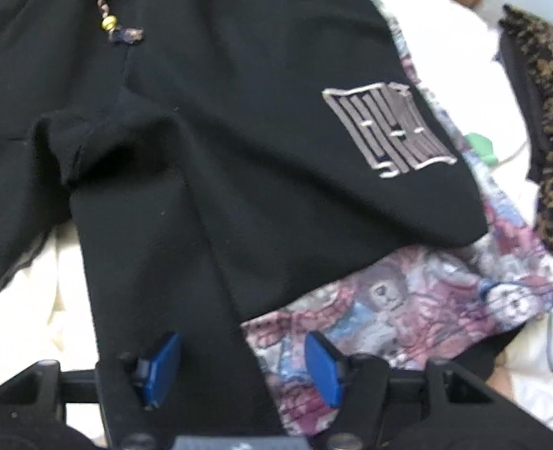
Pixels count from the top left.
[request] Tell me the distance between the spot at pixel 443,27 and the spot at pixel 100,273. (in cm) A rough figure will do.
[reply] Roughly 40 centimeters in a straight line.
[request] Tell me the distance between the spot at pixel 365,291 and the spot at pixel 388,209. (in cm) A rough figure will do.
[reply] Roughly 5 centimeters in a straight line.
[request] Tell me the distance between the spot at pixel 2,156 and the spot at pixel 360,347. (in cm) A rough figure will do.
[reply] Roughly 25 centimeters in a straight line.
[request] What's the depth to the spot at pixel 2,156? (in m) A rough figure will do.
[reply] It's roughly 0.17 meters from the lens.
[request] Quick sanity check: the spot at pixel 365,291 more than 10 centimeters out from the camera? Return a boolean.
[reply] True
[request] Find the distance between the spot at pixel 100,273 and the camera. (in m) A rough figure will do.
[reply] It's about 0.15 meters away.
